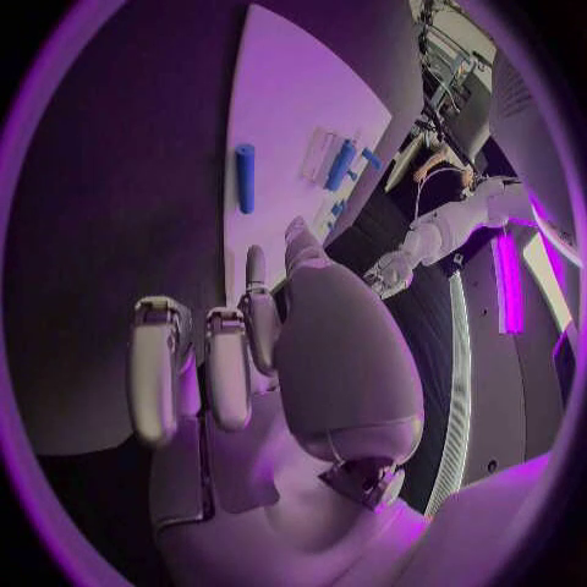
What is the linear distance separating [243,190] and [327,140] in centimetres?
10.9

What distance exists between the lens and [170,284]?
13.5cm

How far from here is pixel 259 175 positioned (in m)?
0.135

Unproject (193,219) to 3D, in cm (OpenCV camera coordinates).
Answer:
(-7.7, -4.7, 11.5)

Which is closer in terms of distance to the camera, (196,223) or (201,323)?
(196,223)

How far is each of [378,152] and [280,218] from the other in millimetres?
357

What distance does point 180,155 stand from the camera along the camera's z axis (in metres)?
0.075

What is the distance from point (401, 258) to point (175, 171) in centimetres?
49.0

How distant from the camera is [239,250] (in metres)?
0.188

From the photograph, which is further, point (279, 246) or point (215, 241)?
point (279, 246)

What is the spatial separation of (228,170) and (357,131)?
22.0 centimetres

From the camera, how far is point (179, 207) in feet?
0.320

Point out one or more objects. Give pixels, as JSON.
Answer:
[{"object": "board", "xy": [287, 86]}]

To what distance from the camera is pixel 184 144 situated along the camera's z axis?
0.237 ft

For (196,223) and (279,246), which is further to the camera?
(279,246)

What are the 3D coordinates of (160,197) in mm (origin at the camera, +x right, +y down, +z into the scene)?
(-84, -50, 82)

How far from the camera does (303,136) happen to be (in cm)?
13.8

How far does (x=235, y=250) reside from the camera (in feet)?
0.600
